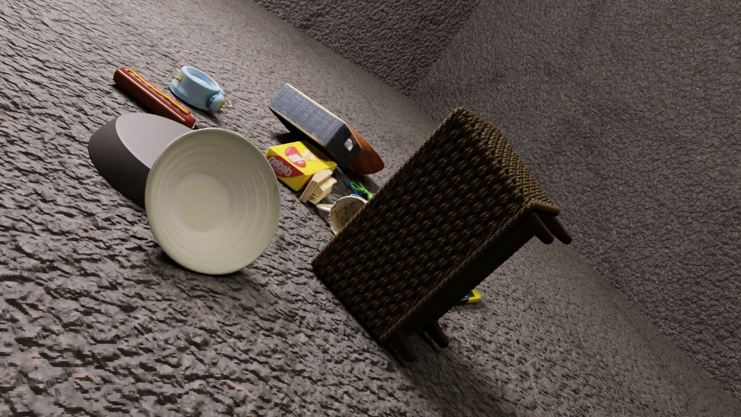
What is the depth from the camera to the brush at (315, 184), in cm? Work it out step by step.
Edge pixels: (325, 169), (305, 202)
True span across the line of sight ≈ 7.5 cm
Span in pixels = √((325 - 305)² + (202 - 169)²) = 39 px
Focal length ≈ 530 px
Depth = focal length × true span / span in pixels = 530 × 7.5 / 39 = 101.9 cm
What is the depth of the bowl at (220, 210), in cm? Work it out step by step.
Edge pixels: (212, 127), (212, 275)
True span across the line of sight ≈ 18.2 cm
Span in pixels = 275 - 127 = 148 px
Depth = focal length × true span / span in pixels = 530 × 18.2 / 148 = 65.2 cm
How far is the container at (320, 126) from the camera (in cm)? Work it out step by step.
Edge pixels: (274, 96), (357, 155)
True span across the line of sight ≈ 23.0 cm
Span in pixels = √((357 - 274)² + (155 - 96)²) = 102 px
Depth = focal length × true span / span in pixels = 530 × 23.0 / 102 = 119.5 cm
